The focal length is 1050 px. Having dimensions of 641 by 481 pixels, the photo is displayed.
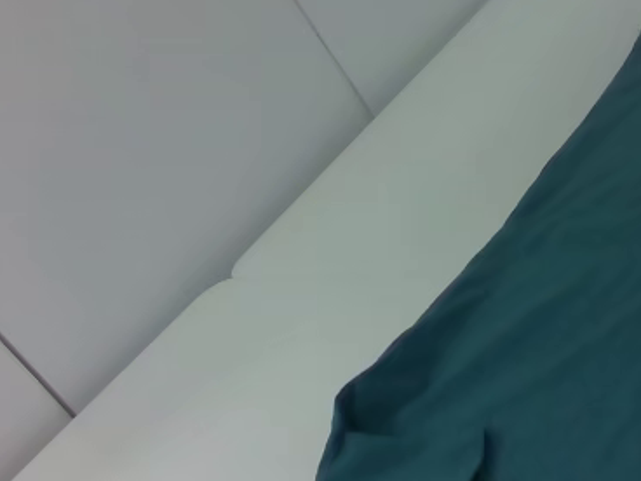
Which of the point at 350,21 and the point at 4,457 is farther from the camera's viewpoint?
the point at 350,21

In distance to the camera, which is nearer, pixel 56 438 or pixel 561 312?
pixel 561 312

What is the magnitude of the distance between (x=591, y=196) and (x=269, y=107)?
1.308 ft

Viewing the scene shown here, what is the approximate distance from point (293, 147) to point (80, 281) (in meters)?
0.22

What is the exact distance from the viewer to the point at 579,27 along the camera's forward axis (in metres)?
0.83

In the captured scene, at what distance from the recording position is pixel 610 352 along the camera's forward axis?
18.15 inches

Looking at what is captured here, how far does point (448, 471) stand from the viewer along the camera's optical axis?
0.46 metres

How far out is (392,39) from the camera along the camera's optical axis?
3.267 feet

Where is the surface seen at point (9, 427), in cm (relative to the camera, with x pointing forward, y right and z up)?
(80.9, -23.1, -14.0)

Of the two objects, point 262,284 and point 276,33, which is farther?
point 276,33

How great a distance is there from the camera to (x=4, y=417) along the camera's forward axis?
31.74 inches

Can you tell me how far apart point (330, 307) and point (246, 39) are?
314 mm

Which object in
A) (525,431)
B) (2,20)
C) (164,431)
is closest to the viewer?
(525,431)

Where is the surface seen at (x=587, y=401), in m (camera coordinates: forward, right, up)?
(0.443, 0.113, -0.068)

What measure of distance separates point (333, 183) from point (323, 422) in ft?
1.12

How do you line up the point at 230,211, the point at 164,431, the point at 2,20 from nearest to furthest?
the point at 164,431, the point at 2,20, the point at 230,211

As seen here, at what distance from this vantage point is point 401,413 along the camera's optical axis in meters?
0.52

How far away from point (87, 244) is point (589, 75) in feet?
1.32

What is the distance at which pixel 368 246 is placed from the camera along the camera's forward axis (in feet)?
2.40

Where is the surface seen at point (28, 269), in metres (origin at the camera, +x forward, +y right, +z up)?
(0.812, -0.219, -0.022)

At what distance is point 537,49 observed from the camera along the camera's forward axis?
84.6 centimetres

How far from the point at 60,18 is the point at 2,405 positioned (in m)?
0.29

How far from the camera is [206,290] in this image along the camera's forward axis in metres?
0.86
